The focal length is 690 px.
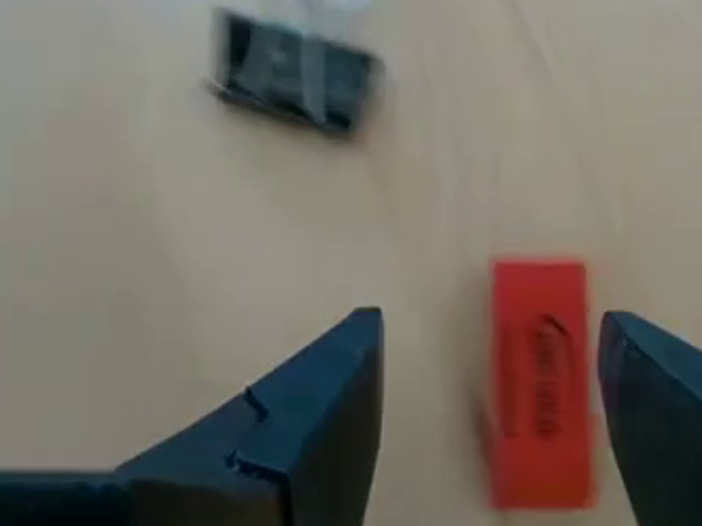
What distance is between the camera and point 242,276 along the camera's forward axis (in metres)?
0.148

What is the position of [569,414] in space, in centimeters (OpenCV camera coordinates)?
(4.1, 2.8, 12.6)

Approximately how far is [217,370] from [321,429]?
0.259 feet

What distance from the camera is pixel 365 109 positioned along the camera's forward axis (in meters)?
0.152

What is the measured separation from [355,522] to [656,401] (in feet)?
0.136

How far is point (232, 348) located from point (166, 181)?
0.129ft

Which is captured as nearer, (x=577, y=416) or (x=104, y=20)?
(x=577, y=416)

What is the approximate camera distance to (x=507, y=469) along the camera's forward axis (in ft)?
0.411

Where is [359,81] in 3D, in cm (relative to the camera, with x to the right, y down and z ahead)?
(0.2, -3.9, 14.7)

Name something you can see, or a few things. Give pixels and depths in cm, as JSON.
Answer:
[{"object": "small red eraser", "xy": [541, 382], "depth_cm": 12.7}]

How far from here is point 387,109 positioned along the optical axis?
0.499 feet

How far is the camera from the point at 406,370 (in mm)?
142

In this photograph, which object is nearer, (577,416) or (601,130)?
(577,416)

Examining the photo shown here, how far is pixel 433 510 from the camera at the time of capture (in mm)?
137

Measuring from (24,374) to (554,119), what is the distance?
0.124 m

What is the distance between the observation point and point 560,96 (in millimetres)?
149

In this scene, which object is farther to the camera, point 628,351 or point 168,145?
point 168,145

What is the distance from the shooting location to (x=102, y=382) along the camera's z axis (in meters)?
0.147
